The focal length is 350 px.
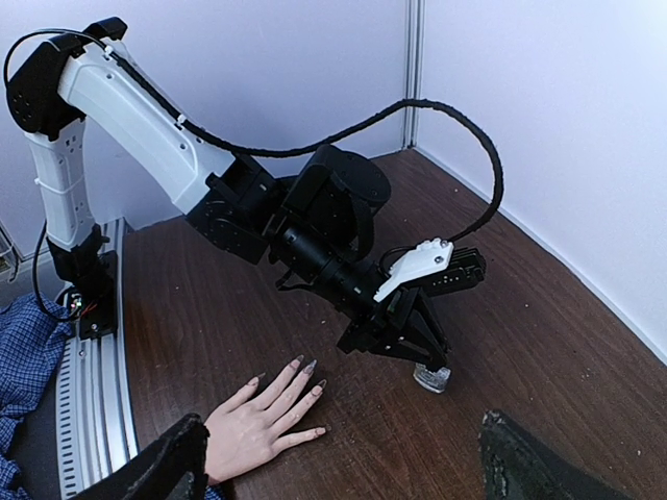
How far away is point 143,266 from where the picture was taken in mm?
567

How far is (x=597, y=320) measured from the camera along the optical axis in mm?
444

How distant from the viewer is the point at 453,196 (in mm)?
692

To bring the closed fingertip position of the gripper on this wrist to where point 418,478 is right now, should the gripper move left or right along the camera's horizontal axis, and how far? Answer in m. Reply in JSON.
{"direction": "right", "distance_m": 0.084}

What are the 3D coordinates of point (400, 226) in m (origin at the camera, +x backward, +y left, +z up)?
(-0.627, -0.112, 0.038)

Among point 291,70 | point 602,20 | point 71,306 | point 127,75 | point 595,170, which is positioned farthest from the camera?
point 291,70

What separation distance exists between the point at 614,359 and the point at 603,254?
0.183 metres

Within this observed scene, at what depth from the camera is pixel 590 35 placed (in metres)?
0.372

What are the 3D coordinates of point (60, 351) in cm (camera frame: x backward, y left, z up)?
(-41.4, 42.9, -16.1)

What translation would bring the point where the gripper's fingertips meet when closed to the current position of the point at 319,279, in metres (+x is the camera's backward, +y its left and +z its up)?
(-0.221, 0.018, 0.026)

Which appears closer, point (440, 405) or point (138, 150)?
point (138, 150)

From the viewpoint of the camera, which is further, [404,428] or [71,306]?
[71,306]

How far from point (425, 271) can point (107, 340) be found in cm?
47.0

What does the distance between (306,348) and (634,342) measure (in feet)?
1.664

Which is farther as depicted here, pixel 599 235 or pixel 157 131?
pixel 599 235

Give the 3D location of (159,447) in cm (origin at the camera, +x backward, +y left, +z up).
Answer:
(-7.0, 4.4, -4.9)

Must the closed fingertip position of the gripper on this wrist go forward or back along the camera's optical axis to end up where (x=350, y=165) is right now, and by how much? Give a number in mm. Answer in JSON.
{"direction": "forward", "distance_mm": 185}

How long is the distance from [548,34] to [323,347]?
0.603m

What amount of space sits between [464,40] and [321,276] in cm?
60.0

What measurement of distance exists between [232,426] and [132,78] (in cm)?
35.3

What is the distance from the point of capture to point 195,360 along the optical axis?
43.1 cm

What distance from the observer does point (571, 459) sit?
11.87 inches

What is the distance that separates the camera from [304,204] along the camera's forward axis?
0.283 m

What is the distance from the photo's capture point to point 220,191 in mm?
273

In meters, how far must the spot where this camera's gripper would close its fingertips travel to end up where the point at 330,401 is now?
0.323

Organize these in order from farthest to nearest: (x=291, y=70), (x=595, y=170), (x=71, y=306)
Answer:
(x=291, y=70) > (x=71, y=306) > (x=595, y=170)

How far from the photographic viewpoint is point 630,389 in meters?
0.352
